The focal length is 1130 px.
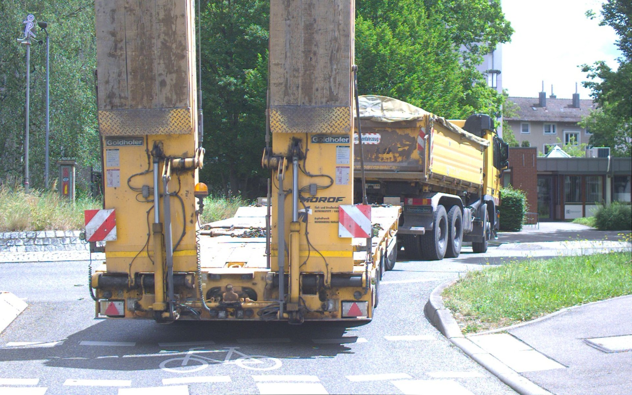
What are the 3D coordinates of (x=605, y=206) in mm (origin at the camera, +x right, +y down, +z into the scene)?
(14819, 674, 57356)

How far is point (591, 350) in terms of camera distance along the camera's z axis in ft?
32.3

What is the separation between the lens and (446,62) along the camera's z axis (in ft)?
153

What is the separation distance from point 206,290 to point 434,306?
4.30 m

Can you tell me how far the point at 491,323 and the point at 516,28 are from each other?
38.4m

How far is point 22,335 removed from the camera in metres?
11.2

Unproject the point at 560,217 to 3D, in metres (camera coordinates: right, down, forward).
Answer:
(12.85, 1.25, 58.79)

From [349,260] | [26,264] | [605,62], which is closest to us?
[349,260]

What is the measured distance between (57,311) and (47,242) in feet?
30.2

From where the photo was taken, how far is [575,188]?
5744 cm

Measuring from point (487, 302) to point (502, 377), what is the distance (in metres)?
3.76

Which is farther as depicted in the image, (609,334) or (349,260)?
(609,334)

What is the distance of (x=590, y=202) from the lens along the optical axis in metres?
57.3

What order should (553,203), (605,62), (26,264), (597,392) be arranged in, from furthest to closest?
(553,203)
(605,62)
(26,264)
(597,392)

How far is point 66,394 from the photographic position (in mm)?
8164

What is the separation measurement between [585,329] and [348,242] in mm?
2669

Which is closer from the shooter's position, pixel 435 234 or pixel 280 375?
pixel 280 375

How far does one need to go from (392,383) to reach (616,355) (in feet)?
6.79

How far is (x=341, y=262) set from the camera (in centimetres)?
970

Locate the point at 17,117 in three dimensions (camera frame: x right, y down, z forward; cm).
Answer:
(-1198, -307, 4561)

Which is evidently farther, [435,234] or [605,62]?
[605,62]

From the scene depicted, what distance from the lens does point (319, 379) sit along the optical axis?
8871 mm

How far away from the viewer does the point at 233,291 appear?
1010 centimetres
